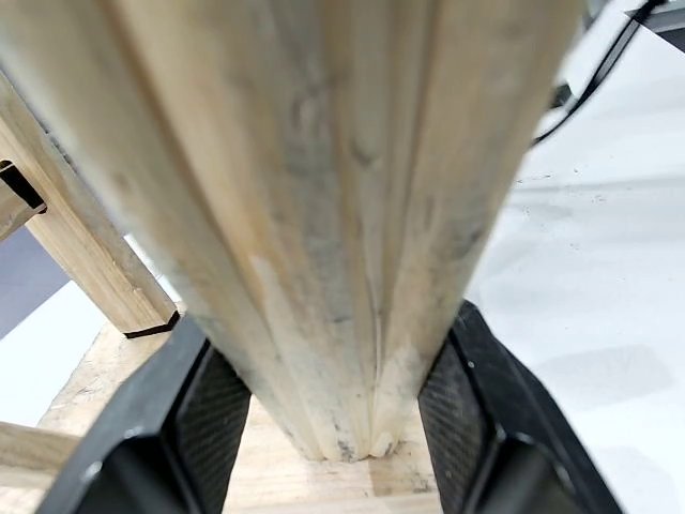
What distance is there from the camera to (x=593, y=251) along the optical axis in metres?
0.19

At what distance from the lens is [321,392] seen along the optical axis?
2.80 inches

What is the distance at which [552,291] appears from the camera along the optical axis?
0.18m

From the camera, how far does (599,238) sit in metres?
0.20

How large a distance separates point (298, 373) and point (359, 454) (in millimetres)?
54

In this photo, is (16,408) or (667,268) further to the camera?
(16,408)

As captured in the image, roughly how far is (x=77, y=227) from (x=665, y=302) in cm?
32.3

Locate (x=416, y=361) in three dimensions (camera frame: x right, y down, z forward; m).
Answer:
(0.015, 0.018, 0.066)

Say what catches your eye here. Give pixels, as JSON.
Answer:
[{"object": "wooden leg", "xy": [322, 214]}]

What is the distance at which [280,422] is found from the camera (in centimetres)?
8.8

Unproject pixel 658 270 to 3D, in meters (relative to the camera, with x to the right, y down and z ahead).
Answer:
(0.167, -0.002, 0.170)

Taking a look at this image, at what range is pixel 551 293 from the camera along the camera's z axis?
0.587 feet

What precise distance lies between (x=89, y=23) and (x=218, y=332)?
0.05 metres

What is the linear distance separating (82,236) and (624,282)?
1.020ft

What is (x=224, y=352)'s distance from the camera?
6.5 centimetres

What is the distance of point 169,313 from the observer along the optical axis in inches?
9.50

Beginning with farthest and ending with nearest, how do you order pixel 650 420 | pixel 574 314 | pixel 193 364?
pixel 574 314 > pixel 650 420 > pixel 193 364

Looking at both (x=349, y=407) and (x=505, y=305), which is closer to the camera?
(x=349, y=407)
